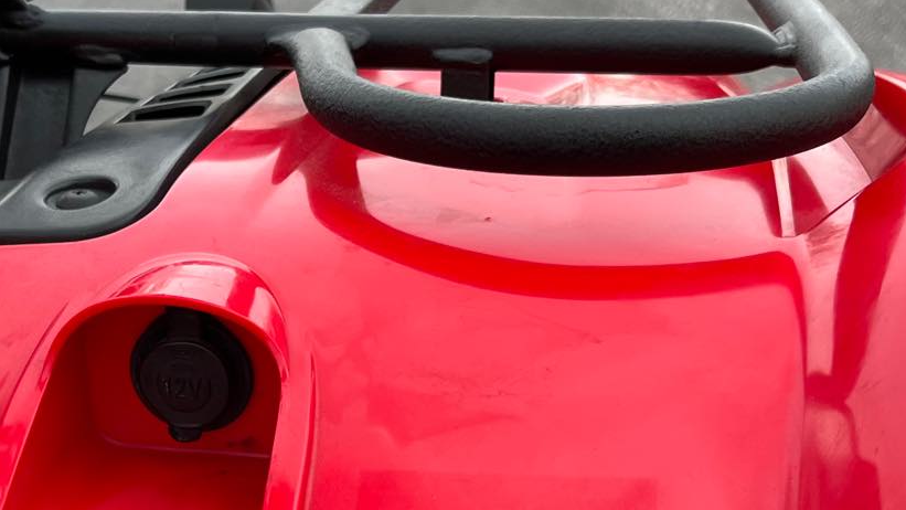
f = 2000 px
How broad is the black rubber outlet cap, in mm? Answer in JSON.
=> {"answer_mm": 38}
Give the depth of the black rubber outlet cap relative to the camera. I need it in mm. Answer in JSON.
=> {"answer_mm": 586}
